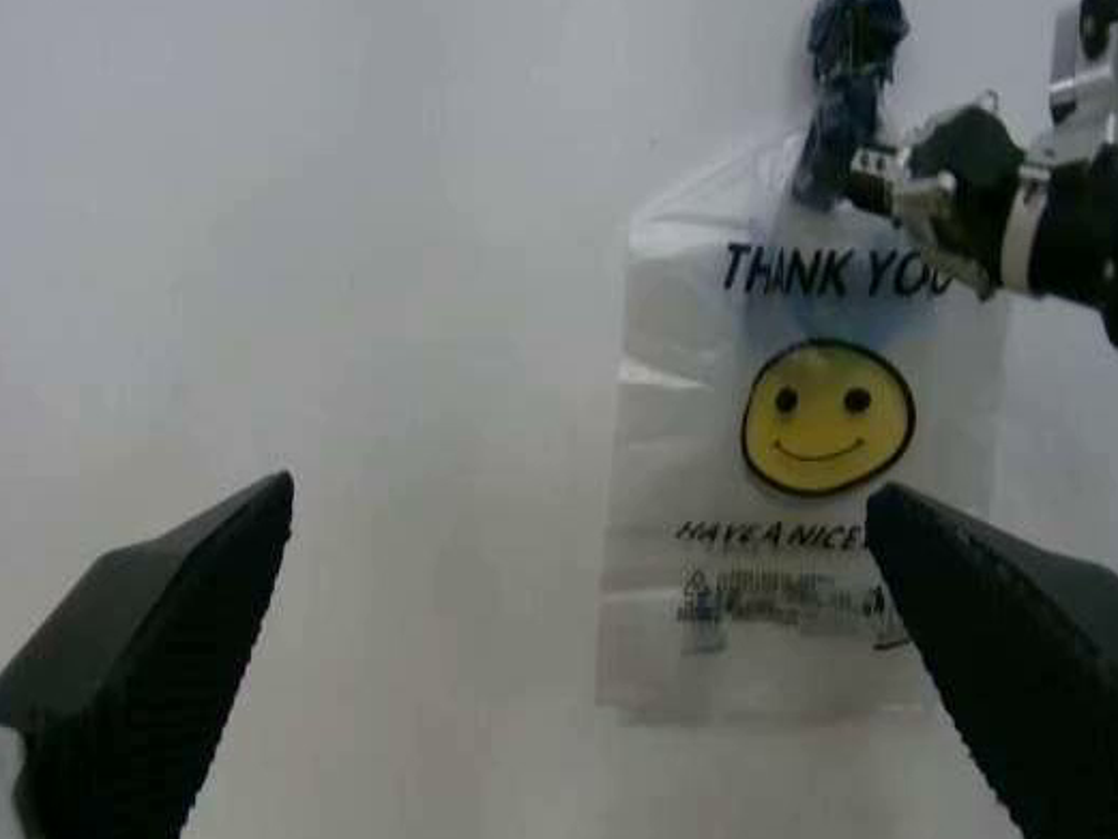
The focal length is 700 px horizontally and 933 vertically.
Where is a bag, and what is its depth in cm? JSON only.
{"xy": [805, 368], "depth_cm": 48.2}
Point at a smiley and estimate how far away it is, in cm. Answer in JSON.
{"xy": [833, 410], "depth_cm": 48.8}
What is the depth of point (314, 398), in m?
0.489
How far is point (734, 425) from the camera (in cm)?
48.9
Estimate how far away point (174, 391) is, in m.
0.483
